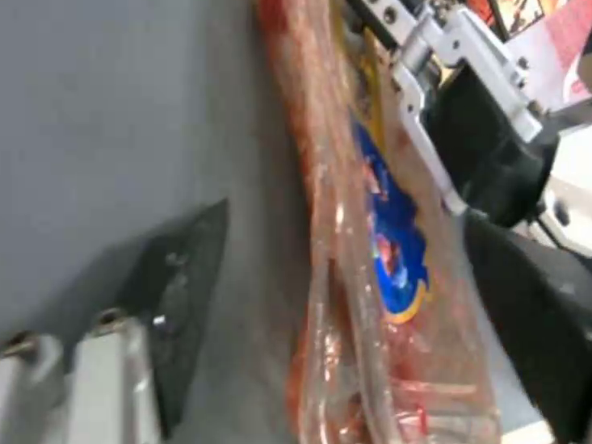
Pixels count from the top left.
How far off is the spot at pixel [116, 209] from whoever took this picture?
4.1 inches.

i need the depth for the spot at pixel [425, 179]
7.0 inches.

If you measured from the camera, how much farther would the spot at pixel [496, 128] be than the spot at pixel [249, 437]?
1.0 inches.

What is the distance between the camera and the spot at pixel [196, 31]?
5.9 inches.

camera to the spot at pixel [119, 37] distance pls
4.8 inches.

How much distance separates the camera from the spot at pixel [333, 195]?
5.2 inches.

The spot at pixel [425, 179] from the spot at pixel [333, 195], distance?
2.6 inches.

